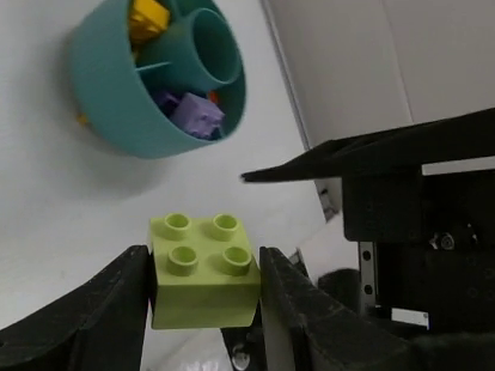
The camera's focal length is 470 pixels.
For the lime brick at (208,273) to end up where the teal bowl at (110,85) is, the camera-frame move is 8 cm left, 11 cm up and 22 cm forward.
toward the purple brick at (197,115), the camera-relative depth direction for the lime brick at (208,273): farther
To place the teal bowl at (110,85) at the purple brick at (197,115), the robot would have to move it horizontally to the right in the image.
